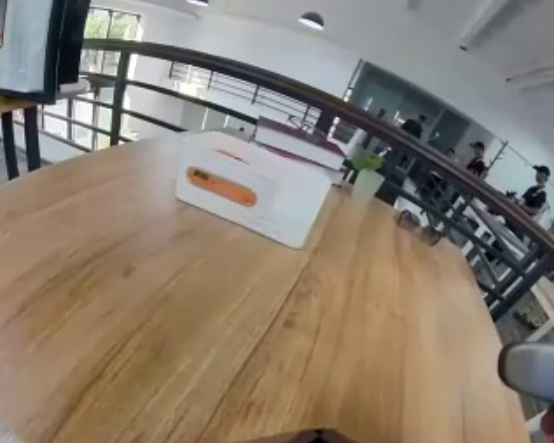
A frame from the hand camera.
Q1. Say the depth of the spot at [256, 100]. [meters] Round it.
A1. 6.41 meters.

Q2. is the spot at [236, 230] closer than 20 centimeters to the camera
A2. Nope.

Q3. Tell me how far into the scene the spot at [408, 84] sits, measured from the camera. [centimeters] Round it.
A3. 557 centimeters.

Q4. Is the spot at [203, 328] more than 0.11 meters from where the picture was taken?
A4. Yep.

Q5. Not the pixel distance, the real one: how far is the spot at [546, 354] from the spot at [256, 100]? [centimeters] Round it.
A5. 701 centimeters.

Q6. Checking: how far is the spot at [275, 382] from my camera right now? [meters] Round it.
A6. 0.23 meters.

